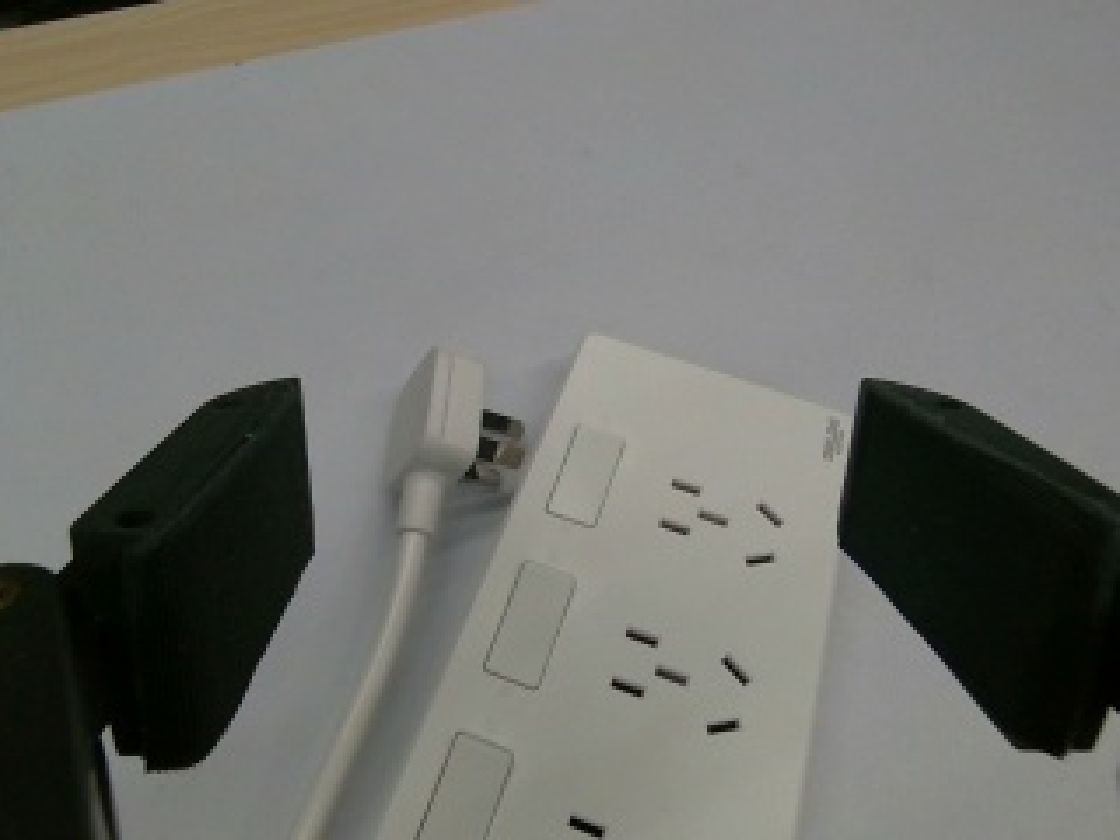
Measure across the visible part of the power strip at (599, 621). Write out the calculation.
Real span ≈ 8.4 cm
Edges: (484, 583), (813, 692)
Span in the image = √((813 − 484)² + (692 − 583)²) = 347 px
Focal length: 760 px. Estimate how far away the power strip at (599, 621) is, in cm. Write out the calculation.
Distance from the camera = focal length × real span / span in the image = 760 × 8.4 / 347 = 18.4 cm
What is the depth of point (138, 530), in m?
0.070
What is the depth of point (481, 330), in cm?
26.5
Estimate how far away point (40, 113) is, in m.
0.313
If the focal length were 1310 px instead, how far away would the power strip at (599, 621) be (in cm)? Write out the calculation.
Distance from the camera = focal length × real span / span in the image = 1310 × 8.4 / 347 = 31.7 cm
